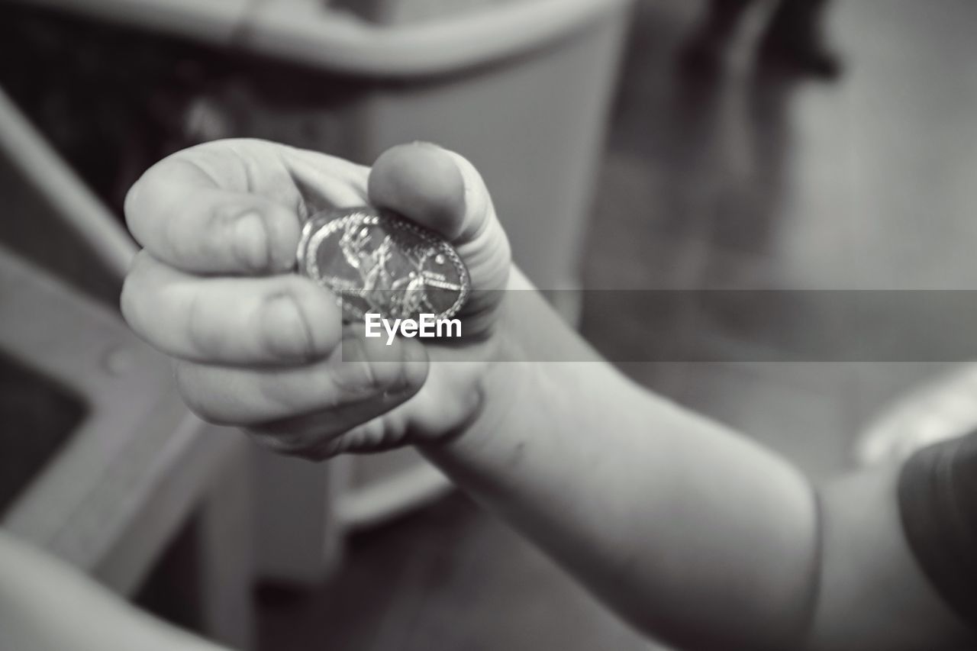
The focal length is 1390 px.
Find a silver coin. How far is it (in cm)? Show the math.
Pixel: (382, 264)
Edges: (302, 239), (468, 291)
Apparent size = √((468 - 302)² + (291 - 239)²) = 174 px
Physical size ≈ 2.9 cm
Depth = focal length × physical size / apparent size = 1390 × 2.9 / 174 = 23.2 cm
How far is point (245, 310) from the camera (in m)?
0.21
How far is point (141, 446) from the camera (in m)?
0.30
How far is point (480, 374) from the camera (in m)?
0.27
